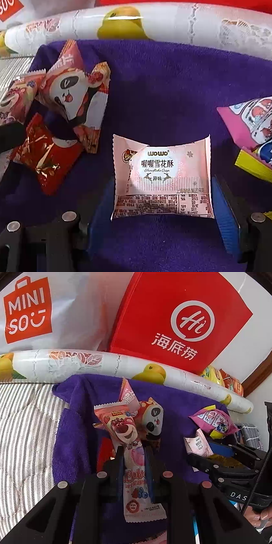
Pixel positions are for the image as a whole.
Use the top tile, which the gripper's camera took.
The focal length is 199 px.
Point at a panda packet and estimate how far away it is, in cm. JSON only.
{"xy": [70, 95], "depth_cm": 13.6}
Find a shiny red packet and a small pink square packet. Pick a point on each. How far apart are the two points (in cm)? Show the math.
Shiny red packet: at (47, 160), depth ≈ 14.5 cm
Small pink square packet: at (161, 175), depth ≈ 11.2 cm
Difference across the image ≈ 9.7 cm
Depth difference = 14.5 − 11.2 = 3.3 cm
Straight-line distance = √(difference across the image² + depth difference²) = √(9.7² + 3.3²) = 10.2 cm
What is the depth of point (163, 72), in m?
0.175
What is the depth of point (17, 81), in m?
0.135
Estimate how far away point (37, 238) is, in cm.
6.1
